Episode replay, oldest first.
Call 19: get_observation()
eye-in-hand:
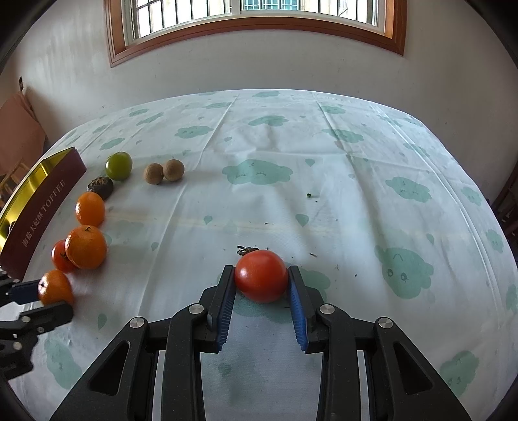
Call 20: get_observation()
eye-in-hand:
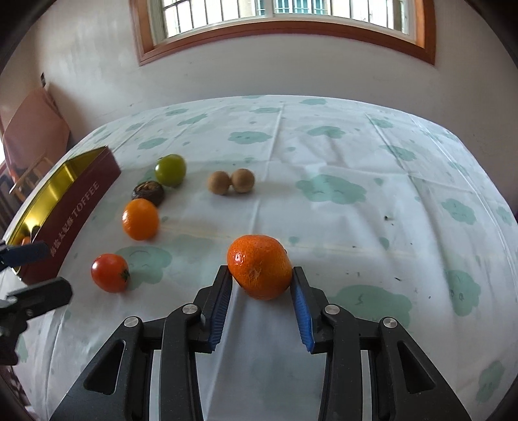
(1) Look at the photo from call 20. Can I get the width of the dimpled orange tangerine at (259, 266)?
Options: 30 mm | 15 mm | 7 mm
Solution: 30 mm
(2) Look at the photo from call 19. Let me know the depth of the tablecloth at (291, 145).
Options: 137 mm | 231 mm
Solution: 231 mm
